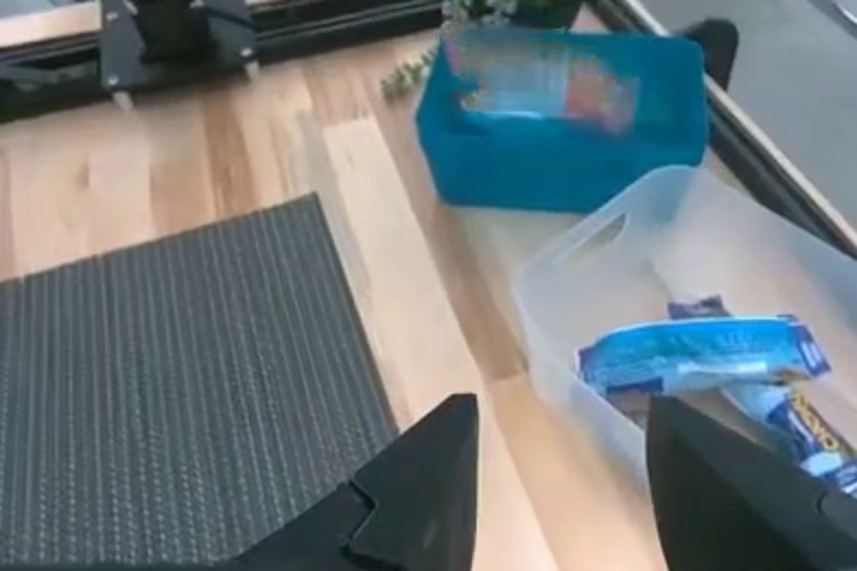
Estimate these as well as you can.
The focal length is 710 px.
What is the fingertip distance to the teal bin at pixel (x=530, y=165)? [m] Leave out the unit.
0.364
